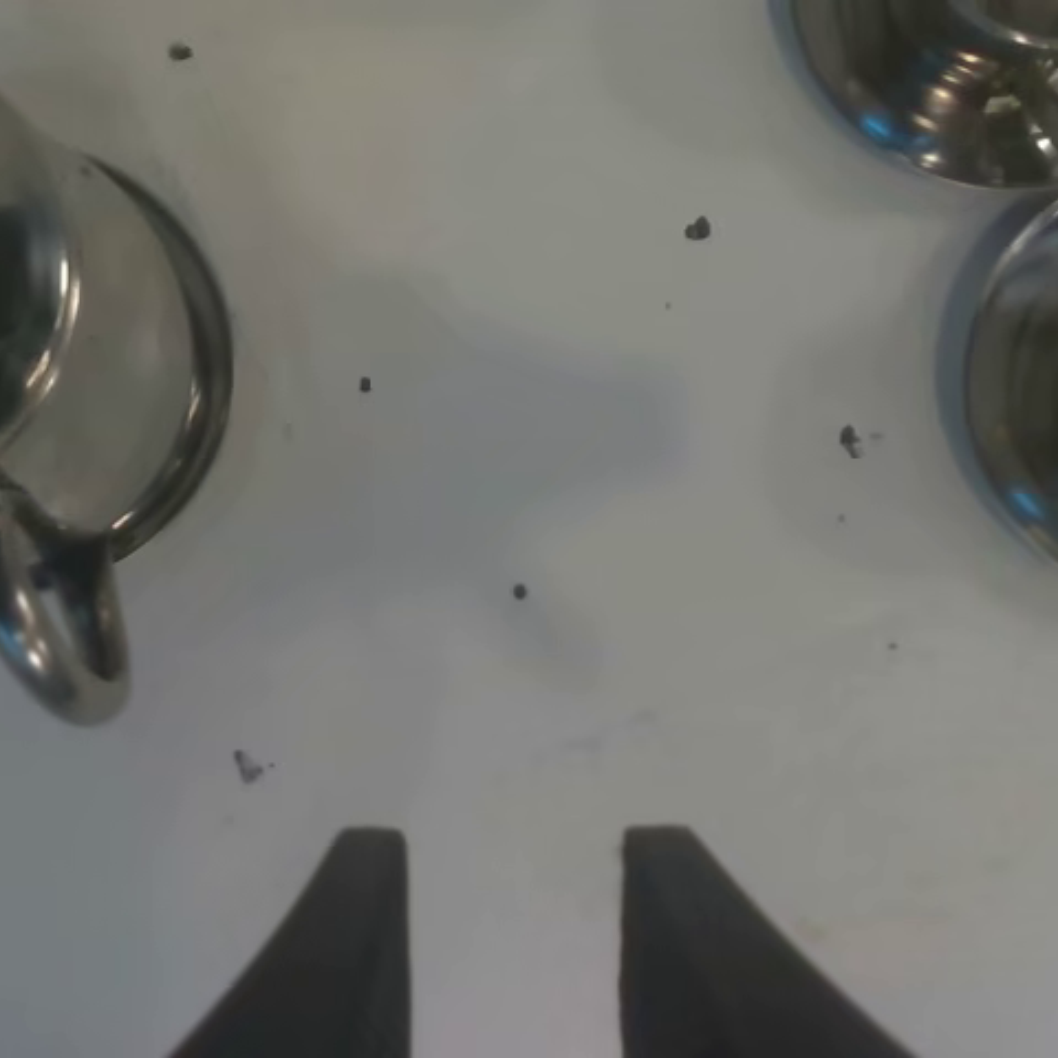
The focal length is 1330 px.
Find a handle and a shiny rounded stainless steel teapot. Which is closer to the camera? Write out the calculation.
Handle: at (71, 671), depth: about 22.2 cm
Shiny rounded stainless steel teapot: at (3, 347), depth: about 20.0 cm
Depths: 20.0 < 22.2
Answer: shiny rounded stainless steel teapot
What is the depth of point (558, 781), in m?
0.287
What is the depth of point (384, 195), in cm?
29.1
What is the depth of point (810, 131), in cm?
29.3
